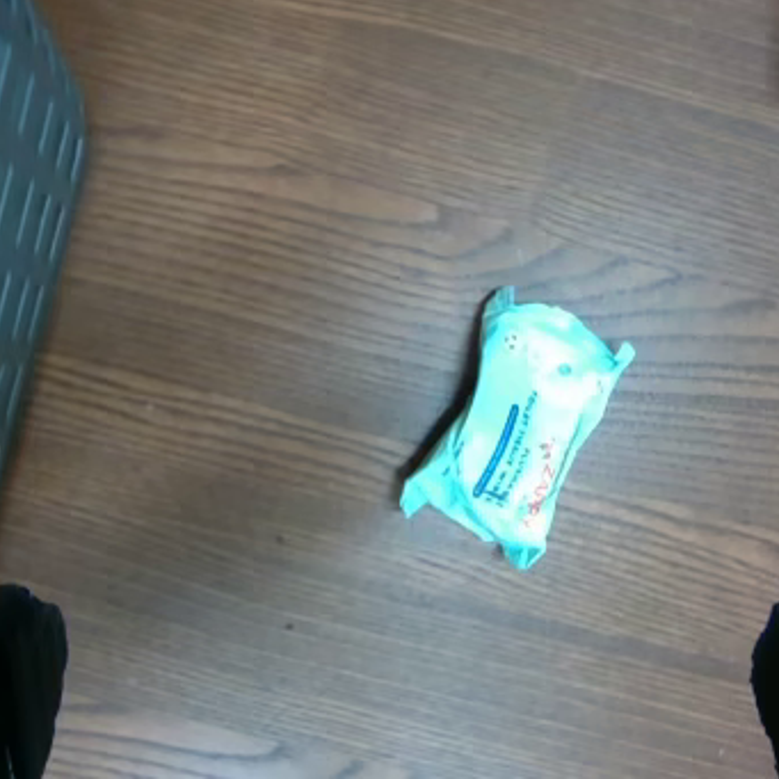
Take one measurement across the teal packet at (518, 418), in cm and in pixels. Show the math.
True span ~ 11.6 cm
Edges: (469, 528), (567, 314)
Span in the image = sqrt((567 - 469)**2 + (528 - 314)**2) = 235 px
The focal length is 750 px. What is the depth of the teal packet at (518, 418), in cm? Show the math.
Distance from the camera = focal length * true span / span in the image = 750 * 11.6 / 235 = 37.0 cm
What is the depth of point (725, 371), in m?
0.40
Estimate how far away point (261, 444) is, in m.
0.38
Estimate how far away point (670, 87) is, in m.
0.40
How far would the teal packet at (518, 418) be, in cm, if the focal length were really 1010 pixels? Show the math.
Distance from the camera = focal length * true span / span in the image = 1010 * 11.6 / 235 = 49.9 cm
